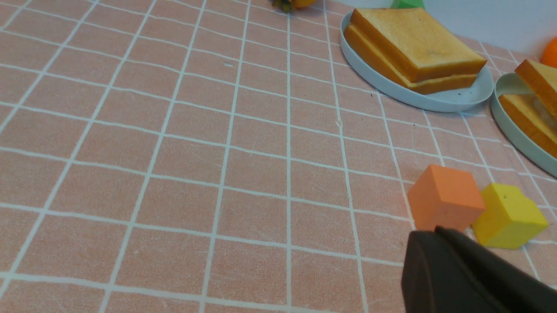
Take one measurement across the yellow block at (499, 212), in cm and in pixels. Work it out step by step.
Real size ~ 5.2 cm
Edges: (483, 190), (522, 244)
Apparent size = sqrt((522 - 483)**2 + (244 - 190)**2) = 67 px
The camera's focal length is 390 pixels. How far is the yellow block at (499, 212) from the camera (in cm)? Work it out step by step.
Distance from the camera = focal length * real size / apparent size = 390 * 5.2 / 67 = 30.3 cm
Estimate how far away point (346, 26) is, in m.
0.52
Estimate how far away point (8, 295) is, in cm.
19.0
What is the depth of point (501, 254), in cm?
31.5
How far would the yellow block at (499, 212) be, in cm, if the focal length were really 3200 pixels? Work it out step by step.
Distance from the camera = focal length * real size / apparent size = 3200 * 5.2 / 67 = 248.4 cm
